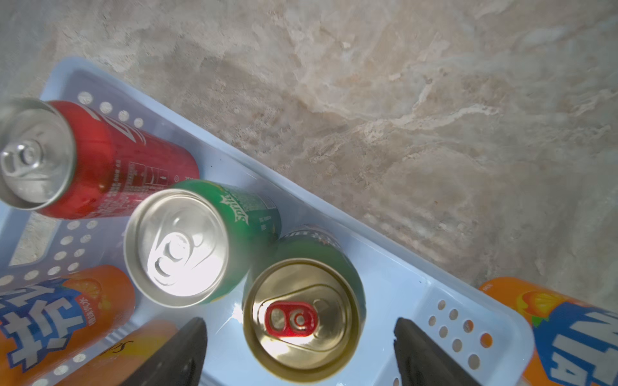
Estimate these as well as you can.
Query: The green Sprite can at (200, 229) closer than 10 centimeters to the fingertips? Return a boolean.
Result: true
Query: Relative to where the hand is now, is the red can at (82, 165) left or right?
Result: Hmm, left.
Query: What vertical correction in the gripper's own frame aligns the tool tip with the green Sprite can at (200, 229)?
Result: Shift 3.0 centimeters up.
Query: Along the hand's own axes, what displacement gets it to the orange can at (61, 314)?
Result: Shift 18.3 centimeters left, 5.6 centimeters down and 4.9 centimeters forward.
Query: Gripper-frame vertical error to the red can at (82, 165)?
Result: The up/down offset of the red can at (82, 165) from the tool axis, in the tool frame, is 5.4 centimeters up.
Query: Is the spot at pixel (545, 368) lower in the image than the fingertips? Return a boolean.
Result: True.
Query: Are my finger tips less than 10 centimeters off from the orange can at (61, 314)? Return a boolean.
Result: false
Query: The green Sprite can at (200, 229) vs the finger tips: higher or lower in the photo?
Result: In the photo, the green Sprite can at (200, 229) appears higher than the finger tips.
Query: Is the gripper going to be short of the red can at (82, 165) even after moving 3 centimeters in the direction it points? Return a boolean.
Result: true
